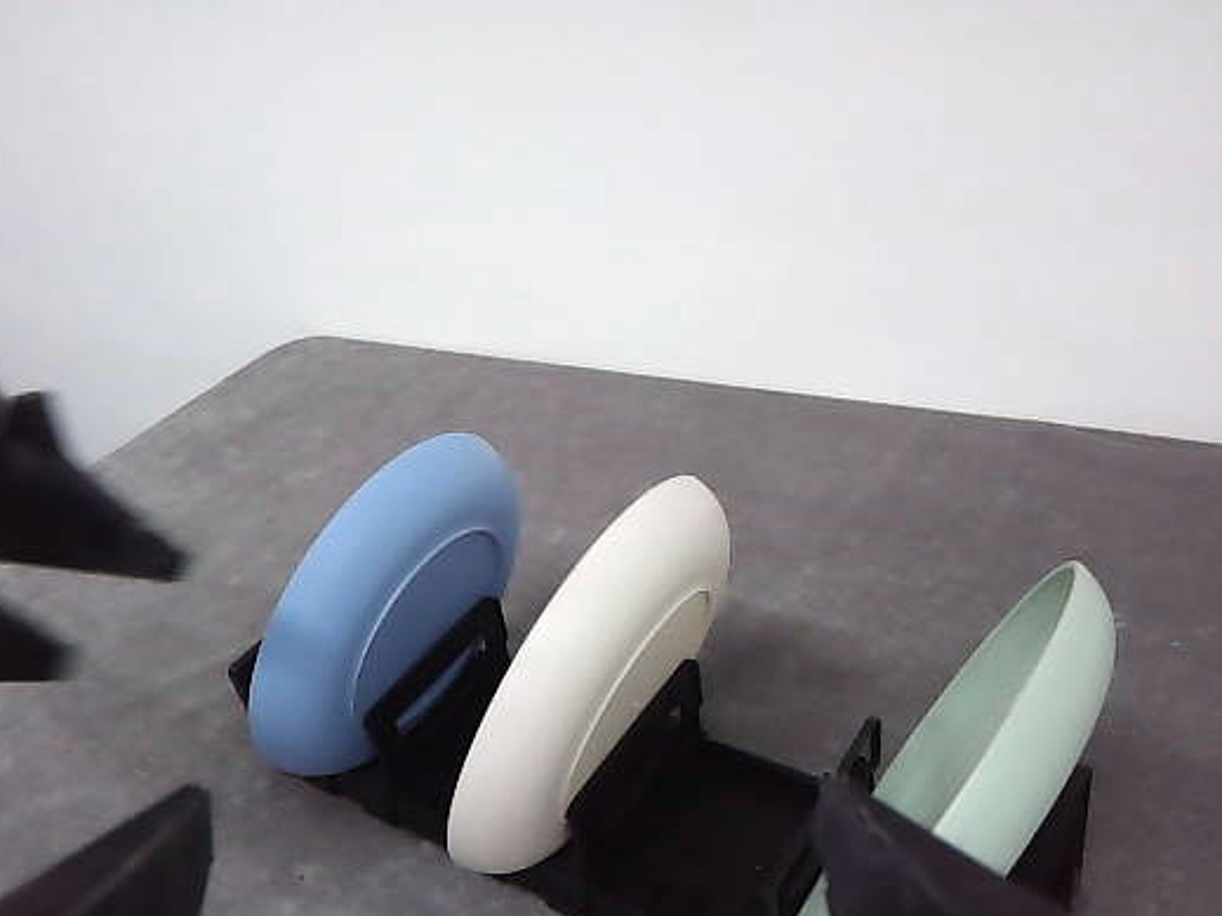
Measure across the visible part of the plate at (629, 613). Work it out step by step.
Actual span ≈ 18.9 cm
Edge pixels: (457, 863), (713, 498)
Span in pixels = √((713 − 457)² + (863 − 498)²) = 446 px
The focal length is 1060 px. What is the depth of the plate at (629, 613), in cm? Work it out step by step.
Depth = focal length × actual span ÷ span in pixels = 1060 × 18.9 ÷ 446 = 44.9 cm
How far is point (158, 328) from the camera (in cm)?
134.4
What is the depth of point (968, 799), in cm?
29.9
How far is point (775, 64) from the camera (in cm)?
70.2
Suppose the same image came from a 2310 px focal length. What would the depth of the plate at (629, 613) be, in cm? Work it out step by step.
Depth = focal length × actual span ÷ span in pixels = 2310 × 18.9 ÷ 446 = 97.9 cm
